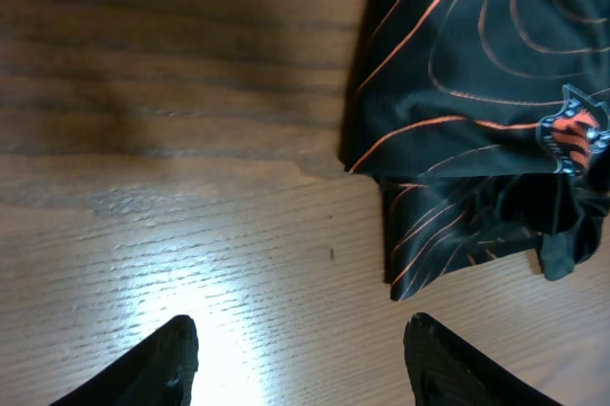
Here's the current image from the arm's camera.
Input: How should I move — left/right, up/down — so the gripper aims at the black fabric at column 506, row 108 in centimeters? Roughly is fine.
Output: right 8 cm; up 4 cm
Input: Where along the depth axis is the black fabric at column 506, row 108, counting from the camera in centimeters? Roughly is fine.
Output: roughly 14 cm
